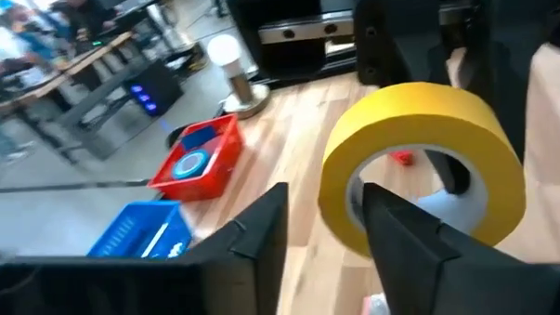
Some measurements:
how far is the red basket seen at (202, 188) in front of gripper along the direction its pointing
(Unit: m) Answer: about 0.300 m
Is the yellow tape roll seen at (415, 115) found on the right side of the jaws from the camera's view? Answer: yes
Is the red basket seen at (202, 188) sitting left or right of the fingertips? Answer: left
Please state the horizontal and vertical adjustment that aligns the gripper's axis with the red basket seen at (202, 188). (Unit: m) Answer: left by 0.153 m / down by 0.147 m
